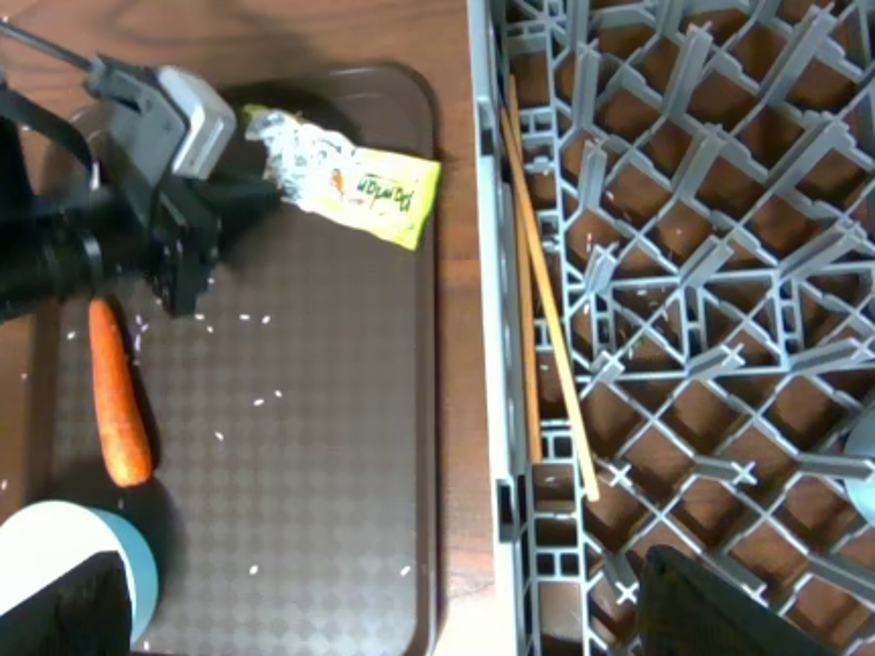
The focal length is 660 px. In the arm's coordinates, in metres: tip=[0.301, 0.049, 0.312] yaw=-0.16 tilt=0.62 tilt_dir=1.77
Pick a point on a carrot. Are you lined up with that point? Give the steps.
Carrot: at (124, 445)
Where the gripper would land if lowered vertically: (504, 503)
Gap right in the image ≈ -0.256 m
Gap up in the image ≈ 0.028 m
Image right, in the arm's axes = (cos(yaw), sin(yaw)) = (cos(-0.16), sin(-0.16)) = (0.987, -0.159)
Image up, in the arm's axes = (-sin(yaw), cos(yaw)) = (0.159, 0.987)
Move = gap right × image right + gap up × image up = -0.256 × (0.987, -0.159) + 0.028 × (0.159, 0.987) = (-0.248, 0.068) m
Goal = tip + move = (0.301, 0.049) + (-0.248, 0.068) = (0.053, 0.117) m
Distance to move = √((-0.248)² + 0.068²) = 0.257 m
Lined up (within 0.02 m)? 0.257 ≥ 0.02, so no
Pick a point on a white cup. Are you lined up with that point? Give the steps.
White cup: at (57, 531)
Where the gripper would land if lowered vertically: (504, 503)
Gap right in the image ≈ -0.294 m
Gap up in the image ≈ -0.028 m
Image right, in the arm's axes = (cos(yaw), sin(yaw)) = (cos(-0.16), sin(-0.16)) = (0.987, -0.159)
Image up, in the arm's axes = (-sin(yaw), cos(yaw)) = (0.159, 0.987)
Move = gap right × image right + gap up × image up = -0.294 × (0.987, -0.159) + (-0.028) × (0.159, 0.987) = (-0.295, 0.019) m
Goal = tip + move = (0.301, 0.049) + (-0.295, 0.019) = (0.006, 0.068) m
Distance to move = √((-0.295)² + 0.019²) = 0.296 m
Lined up (within 0.02 m)? 0.296 ≥ 0.02, so no
